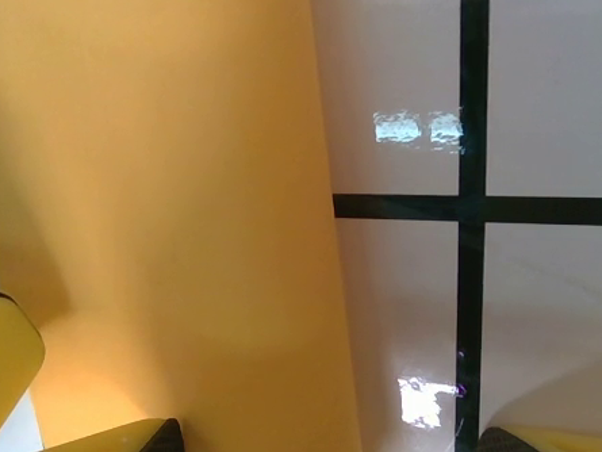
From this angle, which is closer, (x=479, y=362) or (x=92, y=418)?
(x=479, y=362)

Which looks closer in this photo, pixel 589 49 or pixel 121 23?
pixel 589 49

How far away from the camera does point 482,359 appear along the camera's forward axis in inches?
3.28

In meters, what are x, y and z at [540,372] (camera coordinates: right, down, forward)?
(0.037, 0.023, 0.080)

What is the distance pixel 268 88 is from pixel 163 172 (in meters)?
0.024

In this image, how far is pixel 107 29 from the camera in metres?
0.093

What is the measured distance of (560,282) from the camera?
7.6 centimetres

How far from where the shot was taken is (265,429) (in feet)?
0.309

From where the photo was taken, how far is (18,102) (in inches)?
4.19

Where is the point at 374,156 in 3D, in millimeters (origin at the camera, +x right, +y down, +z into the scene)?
(11, -11, 83)

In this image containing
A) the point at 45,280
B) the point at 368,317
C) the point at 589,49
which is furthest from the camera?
the point at 45,280

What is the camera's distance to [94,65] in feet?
0.315

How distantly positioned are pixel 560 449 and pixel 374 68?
0.061m

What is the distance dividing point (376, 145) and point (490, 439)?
0.170 ft

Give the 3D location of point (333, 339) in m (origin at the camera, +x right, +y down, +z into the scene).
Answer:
(0.006, 0.019, 0.089)

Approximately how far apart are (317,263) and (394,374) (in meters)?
0.024

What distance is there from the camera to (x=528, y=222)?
76 mm

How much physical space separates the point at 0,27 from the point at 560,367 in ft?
0.379

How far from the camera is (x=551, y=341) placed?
7.8cm

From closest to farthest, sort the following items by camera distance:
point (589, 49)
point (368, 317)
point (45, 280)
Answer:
point (589, 49)
point (368, 317)
point (45, 280)

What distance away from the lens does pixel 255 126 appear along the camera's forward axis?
3.35 inches
